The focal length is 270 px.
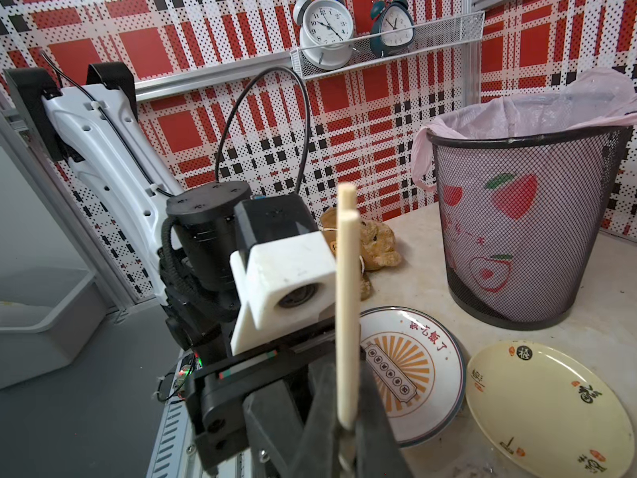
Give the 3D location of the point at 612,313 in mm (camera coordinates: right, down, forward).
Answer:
(437, 104, 356)

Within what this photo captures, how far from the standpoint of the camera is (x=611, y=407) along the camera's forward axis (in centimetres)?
25.8

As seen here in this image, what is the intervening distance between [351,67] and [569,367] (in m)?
0.587

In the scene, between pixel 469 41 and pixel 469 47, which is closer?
pixel 469 41

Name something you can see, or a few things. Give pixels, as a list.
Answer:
- disposable chopsticks [346, 315]

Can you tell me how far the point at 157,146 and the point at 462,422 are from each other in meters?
0.713

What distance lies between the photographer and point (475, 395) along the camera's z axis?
1.025 ft

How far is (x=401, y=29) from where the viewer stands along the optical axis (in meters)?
0.535

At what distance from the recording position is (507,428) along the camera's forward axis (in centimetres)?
28.0

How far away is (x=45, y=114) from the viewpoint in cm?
29.2

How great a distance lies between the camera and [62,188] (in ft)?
1.972

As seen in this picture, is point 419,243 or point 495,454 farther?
point 419,243

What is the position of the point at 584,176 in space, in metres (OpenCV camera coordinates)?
(0.288, -0.063, 0.261)

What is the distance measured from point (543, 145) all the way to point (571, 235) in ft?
0.445

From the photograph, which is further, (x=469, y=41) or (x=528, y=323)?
(x=469, y=41)

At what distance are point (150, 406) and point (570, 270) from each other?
25.26 inches

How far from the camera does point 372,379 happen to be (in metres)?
0.088

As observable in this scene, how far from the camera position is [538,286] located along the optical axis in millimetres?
337
